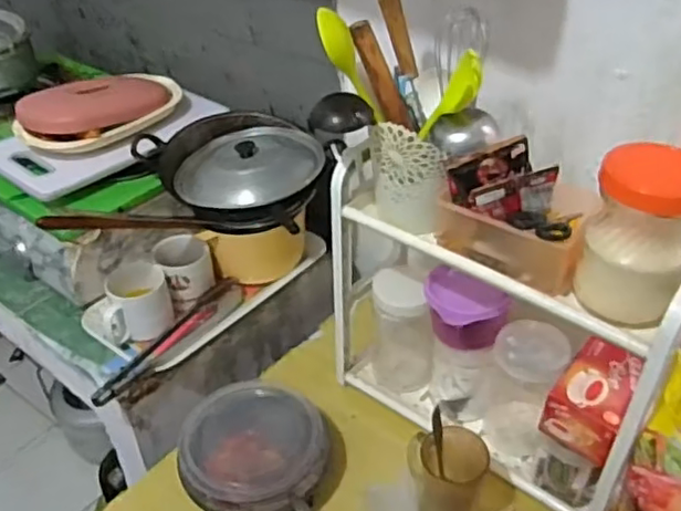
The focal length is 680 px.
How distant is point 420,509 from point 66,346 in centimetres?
58.0

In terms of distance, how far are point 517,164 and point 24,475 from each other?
164.5 cm

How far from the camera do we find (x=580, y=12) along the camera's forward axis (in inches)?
30.37

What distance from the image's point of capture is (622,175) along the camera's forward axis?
622 mm

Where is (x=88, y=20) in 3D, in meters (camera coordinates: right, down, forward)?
(-0.537, -0.502, 1.484)

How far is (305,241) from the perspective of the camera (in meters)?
1.14

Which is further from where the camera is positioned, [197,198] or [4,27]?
[4,27]

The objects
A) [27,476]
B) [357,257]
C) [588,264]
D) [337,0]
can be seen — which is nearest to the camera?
[588,264]

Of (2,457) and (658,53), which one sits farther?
(2,457)

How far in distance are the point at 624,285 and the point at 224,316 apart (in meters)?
0.62

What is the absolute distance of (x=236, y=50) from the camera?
1237 mm

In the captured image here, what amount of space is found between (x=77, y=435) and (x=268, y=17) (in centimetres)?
117.2

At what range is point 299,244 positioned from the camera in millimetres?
1140

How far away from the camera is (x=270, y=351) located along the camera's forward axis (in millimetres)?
1182

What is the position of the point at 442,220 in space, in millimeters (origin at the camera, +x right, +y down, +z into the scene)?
(115, -39, 766)

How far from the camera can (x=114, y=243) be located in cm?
106.4

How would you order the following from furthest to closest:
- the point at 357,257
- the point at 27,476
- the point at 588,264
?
the point at 27,476 > the point at 357,257 > the point at 588,264

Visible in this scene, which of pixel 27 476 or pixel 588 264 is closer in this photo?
pixel 588 264

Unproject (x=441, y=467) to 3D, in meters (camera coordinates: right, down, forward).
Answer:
(0.122, 0.256, 0.822)

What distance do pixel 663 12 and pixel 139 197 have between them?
0.76 metres

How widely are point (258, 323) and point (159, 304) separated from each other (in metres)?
0.17

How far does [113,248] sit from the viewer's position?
106.5cm

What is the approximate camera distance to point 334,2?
100.1 cm
